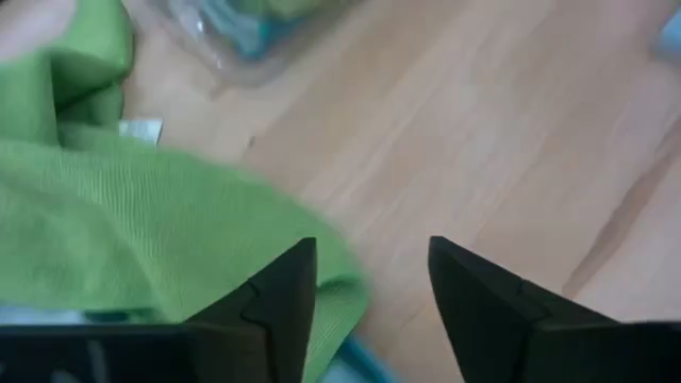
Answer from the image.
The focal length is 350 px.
**Is the point at (230, 298) at less than 10 cm from the camera?**
yep

**Looking at this photo, what's the depth of the point at (620, 261) (centimeters)? A rough figure will do.**
approximately 17 cm

**depth of the point at (199, 51)
Measure in centimeters. A rough figure will do.**
approximately 26 cm

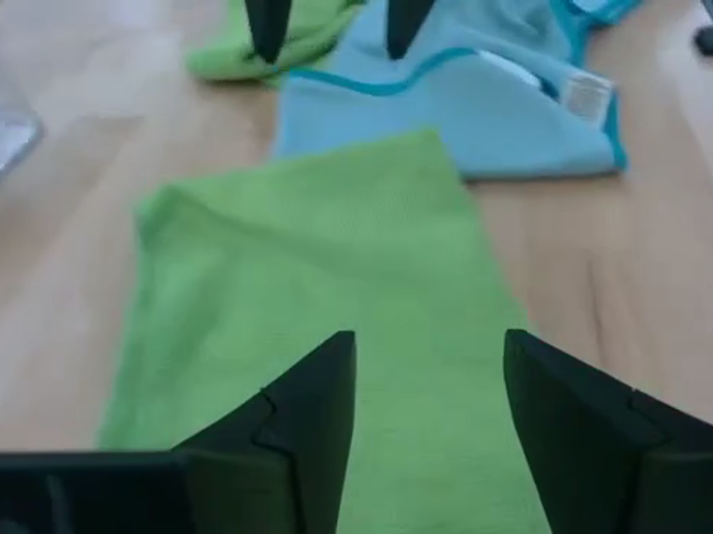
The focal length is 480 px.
**Is the point at (560, 275) at less than 40 cm from the camera?**
yep

**Looking at this photo, what's the depth of the point at (24, 147) (centimeters)? A rough figure will do.**
approximately 31 cm

**depth of the point at (115, 68)
Measure in centimeters. A rough figure will do.**
approximately 37 cm

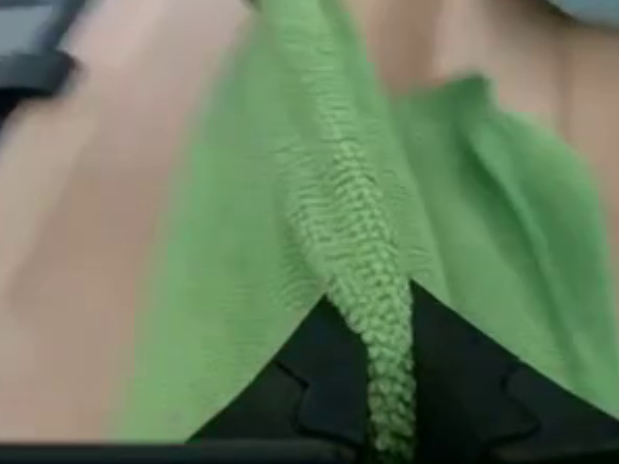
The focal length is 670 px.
**Is the point at (162, 83) at less than 40 cm from the camera?**
yep

**Looking at this photo, what's the depth of the point at (125, 251) (centimeters)? A rough figure will do.**
approximately 23 cm

**depth of the point at (468, 301)
Measure in centimeters. A rough figure will do.**
approximately 18 cm

